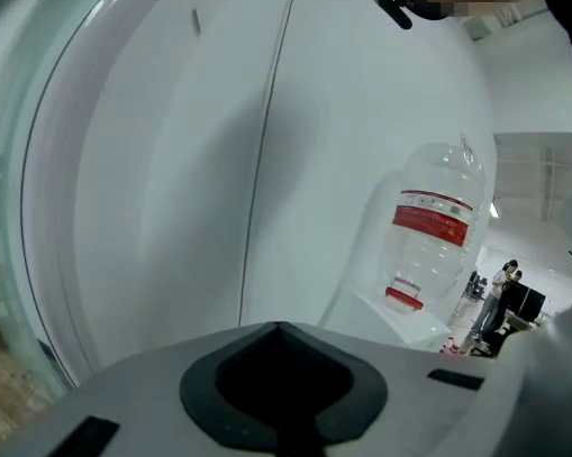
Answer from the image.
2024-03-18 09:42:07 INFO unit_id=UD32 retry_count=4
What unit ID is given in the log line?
The unit ID in the log line is UD32.
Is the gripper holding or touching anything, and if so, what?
Nothing that can be seen
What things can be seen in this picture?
Large clear plastic bottle, white panels, people, dark screen, gripper
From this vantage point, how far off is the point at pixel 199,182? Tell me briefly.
Maybe 373 mm.
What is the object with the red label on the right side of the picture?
It is a large, clear plastic bottle turned upside down.
